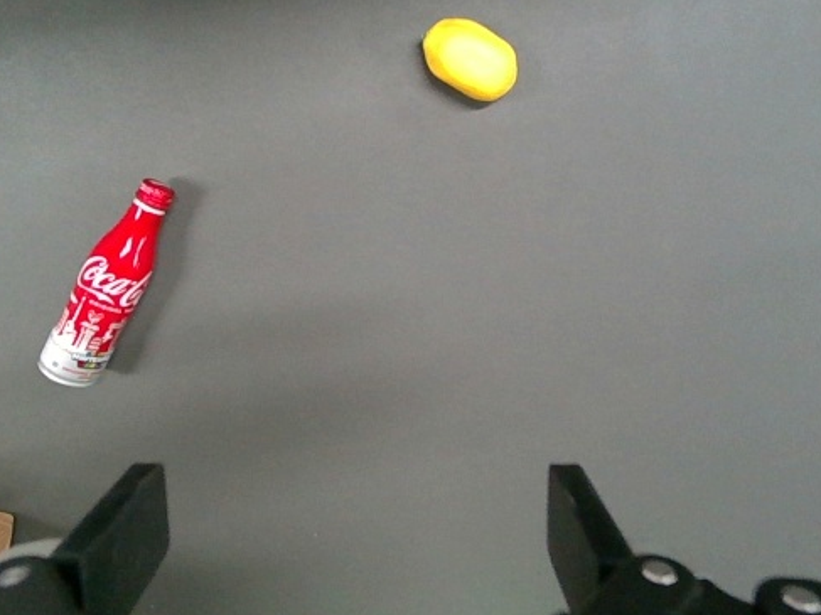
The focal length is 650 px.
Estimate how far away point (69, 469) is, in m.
0.62
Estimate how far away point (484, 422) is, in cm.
62.8
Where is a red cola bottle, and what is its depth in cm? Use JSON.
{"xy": [108, 282], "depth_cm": 53.8}
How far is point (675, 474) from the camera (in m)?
0.65
